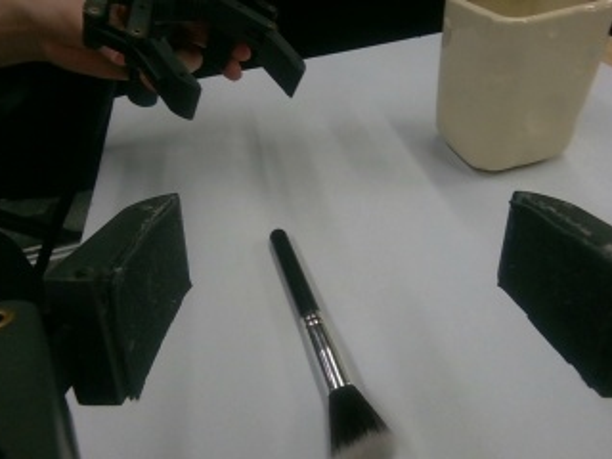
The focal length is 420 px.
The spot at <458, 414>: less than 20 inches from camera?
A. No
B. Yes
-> B
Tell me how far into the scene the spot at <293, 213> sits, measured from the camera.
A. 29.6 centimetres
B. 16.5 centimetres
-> A
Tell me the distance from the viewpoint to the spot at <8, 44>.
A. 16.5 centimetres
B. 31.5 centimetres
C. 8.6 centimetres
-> B
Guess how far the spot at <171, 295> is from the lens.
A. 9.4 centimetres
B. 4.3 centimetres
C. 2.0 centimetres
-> A
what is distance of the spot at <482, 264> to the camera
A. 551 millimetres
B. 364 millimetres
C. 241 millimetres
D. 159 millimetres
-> C
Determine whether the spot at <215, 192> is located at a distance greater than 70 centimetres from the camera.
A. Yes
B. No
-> B
